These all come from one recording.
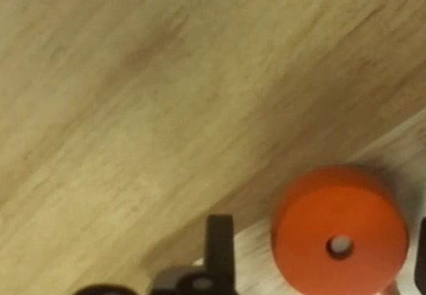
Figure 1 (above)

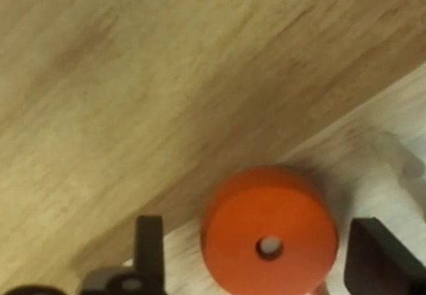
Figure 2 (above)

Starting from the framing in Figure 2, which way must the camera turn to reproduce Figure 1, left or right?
left
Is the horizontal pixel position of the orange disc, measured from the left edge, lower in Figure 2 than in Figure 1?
yes
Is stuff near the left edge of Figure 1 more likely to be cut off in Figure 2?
yes
